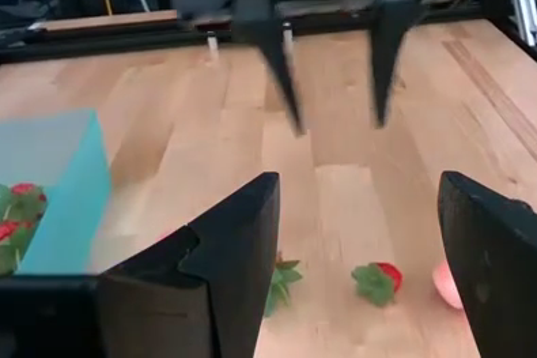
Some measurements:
Query: Is the strawberry at [377, 277] small enough across to fit between gripper fingers set to 4.6cm? (yes/no)
Result: yes
Query: Right or left: which way would the strawberry at [377, 277] need to move to be horizontally centred in the frame?
Result: left
